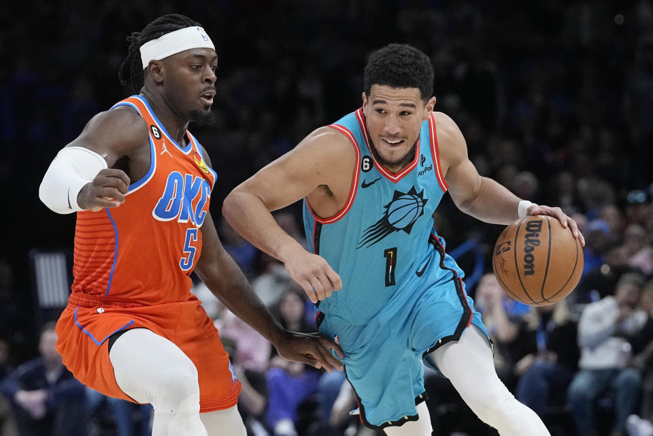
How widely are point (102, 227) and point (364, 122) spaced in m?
1.36

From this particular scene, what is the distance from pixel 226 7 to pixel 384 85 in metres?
16.9

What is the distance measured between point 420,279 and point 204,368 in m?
1.08

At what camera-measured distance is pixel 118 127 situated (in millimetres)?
6937

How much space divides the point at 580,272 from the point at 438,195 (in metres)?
0.74

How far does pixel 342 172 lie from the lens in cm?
761

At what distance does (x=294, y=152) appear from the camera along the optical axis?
7477 mm

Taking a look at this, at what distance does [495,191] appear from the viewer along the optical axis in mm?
8453

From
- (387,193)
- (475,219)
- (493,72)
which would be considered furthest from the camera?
(493,72)

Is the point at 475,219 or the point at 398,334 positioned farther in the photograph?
the point at 475,219

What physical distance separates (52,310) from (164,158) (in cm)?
1071

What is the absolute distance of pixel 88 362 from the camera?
22.9 feet

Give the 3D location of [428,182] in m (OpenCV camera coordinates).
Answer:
(0.46, -0.16, 7.95)

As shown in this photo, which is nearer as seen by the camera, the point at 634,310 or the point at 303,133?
the point at 634,310

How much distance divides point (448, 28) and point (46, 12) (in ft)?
17.1

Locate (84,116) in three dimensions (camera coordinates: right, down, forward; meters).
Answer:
(-2.74, -1.15, 19.94)

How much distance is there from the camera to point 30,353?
17.3m

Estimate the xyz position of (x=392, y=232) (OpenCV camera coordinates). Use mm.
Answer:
(297, 66, 7883)

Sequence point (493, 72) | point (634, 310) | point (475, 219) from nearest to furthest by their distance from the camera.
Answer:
point (634, 310) → point (475, 219) → point (493, 72)

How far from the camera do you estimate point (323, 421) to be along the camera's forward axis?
46.4 feet

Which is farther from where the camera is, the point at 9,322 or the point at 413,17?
the point at 413,17

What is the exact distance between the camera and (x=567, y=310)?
14.7 meters

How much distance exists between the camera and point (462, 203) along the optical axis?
28.3ft
